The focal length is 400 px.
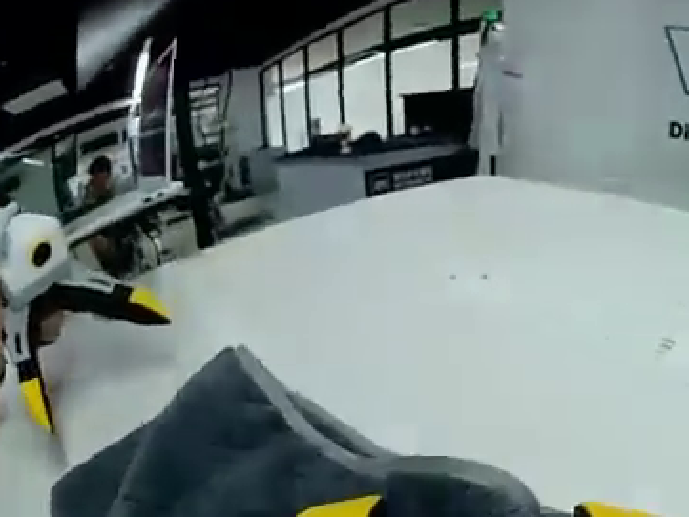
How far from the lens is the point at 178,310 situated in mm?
485

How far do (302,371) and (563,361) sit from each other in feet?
0.653

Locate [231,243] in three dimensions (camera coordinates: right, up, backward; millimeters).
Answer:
(-214, 33, -741)

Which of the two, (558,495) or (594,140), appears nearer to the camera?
(558,495)

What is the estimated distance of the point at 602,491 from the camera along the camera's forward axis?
144mm

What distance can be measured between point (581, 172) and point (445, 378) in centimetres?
253.3

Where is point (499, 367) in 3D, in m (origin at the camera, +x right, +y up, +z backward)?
(0.108, -0.077, -0.263)

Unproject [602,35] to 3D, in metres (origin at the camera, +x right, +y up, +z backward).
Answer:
(1.434, 1.500, -1.876)

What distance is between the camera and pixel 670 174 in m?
1.800

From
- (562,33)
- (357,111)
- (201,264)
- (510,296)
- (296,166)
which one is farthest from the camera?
(357,111)

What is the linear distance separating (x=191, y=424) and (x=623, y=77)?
2692 mm

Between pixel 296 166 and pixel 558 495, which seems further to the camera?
pixel 296 166

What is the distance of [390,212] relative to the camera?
75.8 centimetres

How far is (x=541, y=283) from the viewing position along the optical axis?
38.3 centimetres

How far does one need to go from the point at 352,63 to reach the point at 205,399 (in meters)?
5.321

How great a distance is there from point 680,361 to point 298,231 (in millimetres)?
619

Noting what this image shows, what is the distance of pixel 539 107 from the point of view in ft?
7.665

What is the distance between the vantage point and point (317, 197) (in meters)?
2.683

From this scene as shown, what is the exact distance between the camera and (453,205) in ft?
2.508

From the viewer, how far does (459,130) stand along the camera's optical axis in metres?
3.305

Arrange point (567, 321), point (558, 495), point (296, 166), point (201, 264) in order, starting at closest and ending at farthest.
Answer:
point (558, 495) → point (567, 321) → point (201, 264) → point (296, 166)

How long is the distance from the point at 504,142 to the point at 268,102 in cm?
492.9

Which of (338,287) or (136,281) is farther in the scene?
(136,281)
